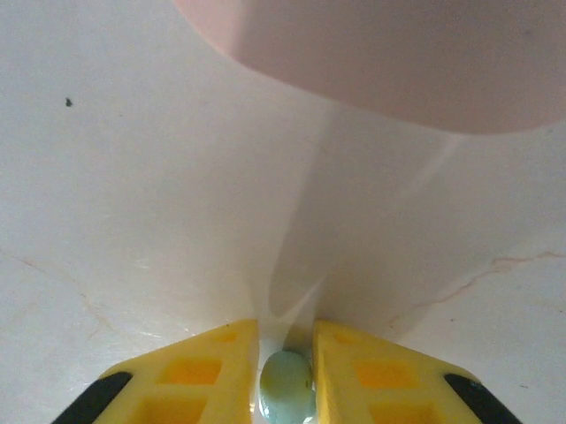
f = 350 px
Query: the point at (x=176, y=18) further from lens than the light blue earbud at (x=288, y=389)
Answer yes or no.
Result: no
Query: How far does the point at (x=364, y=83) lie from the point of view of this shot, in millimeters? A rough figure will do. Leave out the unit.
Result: 62
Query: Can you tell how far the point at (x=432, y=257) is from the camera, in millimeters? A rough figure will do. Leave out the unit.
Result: 77
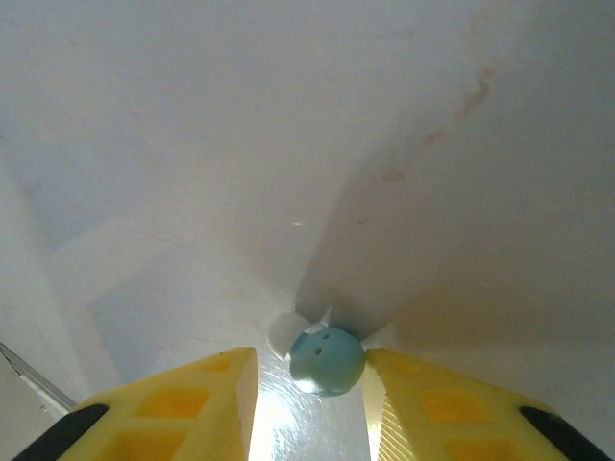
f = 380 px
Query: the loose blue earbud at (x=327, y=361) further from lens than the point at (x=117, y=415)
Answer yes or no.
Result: yes
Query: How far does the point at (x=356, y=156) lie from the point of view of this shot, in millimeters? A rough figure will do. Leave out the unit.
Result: 67
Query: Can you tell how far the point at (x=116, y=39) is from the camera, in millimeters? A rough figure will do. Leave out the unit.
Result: 85
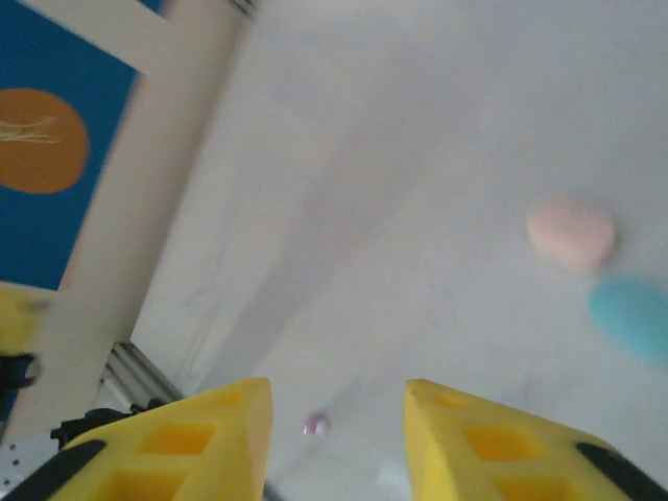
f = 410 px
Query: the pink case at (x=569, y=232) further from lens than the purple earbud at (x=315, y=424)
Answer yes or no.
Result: no
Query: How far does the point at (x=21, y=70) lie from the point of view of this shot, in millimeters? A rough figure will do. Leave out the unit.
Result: 615
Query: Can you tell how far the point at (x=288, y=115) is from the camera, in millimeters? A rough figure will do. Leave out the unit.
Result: 616
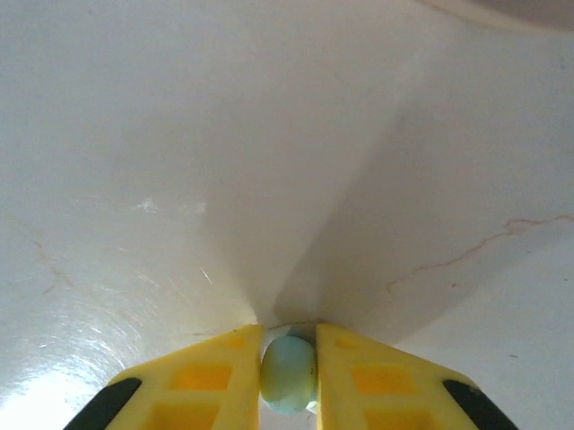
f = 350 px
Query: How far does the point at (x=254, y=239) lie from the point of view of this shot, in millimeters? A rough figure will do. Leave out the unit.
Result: 78
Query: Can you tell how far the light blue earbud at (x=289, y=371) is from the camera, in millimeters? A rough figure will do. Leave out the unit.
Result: 84
